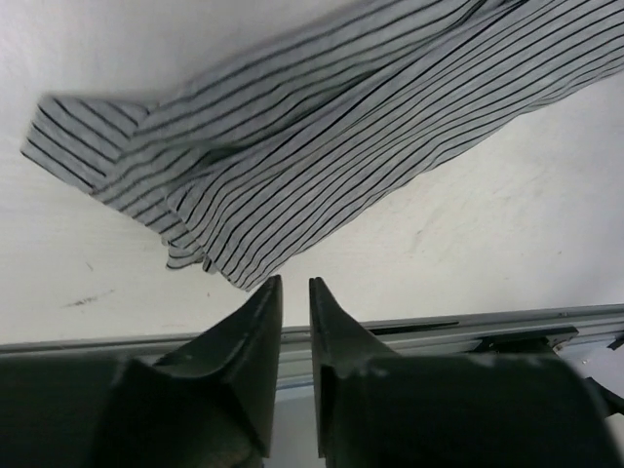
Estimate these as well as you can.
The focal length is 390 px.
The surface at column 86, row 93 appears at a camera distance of 145 mm.
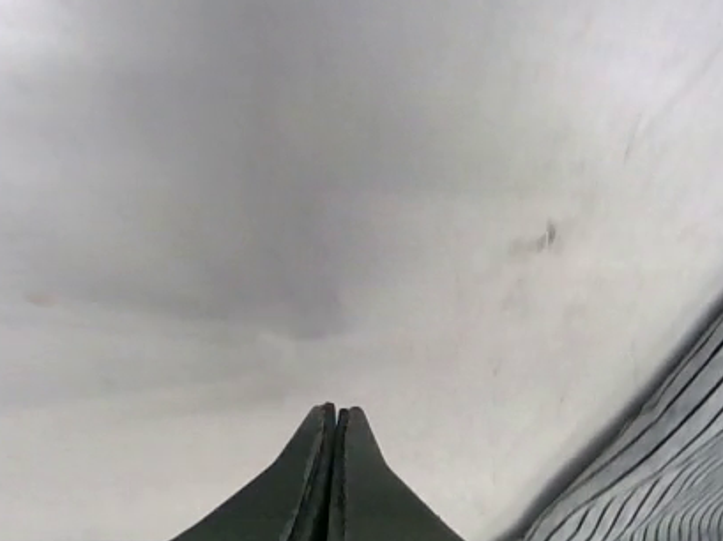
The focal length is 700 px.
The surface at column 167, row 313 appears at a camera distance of 152 mm.
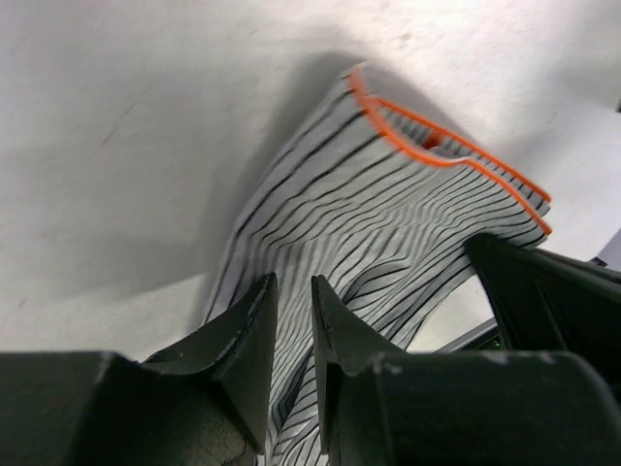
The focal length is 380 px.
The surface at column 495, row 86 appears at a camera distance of 180 mm.
